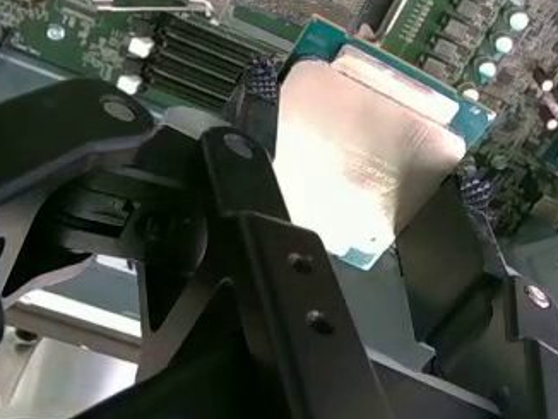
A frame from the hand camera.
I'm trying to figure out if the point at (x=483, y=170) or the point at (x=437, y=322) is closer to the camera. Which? The point at (x=437, y=322).
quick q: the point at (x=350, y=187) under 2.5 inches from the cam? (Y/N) N.
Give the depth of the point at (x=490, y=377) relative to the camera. About 4.1 inches.
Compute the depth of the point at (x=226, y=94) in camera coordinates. About 13.1 inches.
